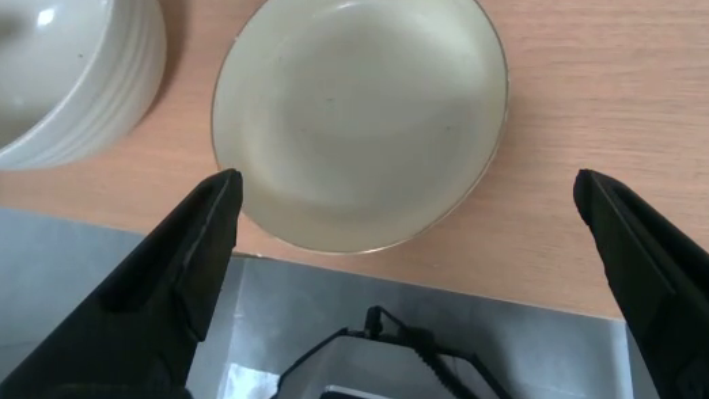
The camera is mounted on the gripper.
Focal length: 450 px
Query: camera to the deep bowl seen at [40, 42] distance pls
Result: 0.293 metres.
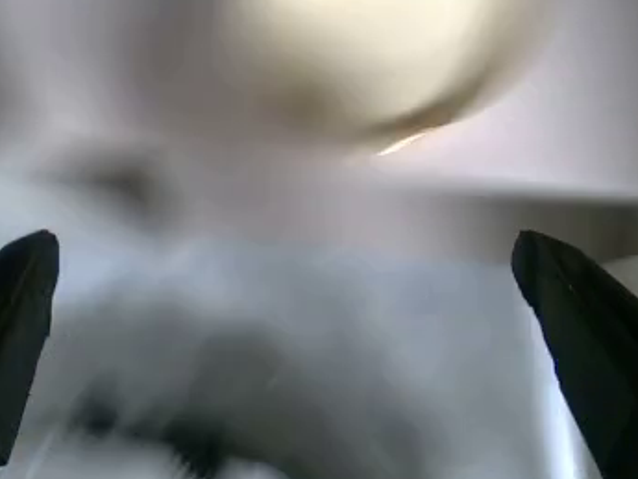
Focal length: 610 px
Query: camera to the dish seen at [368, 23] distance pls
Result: 0.319 metres.
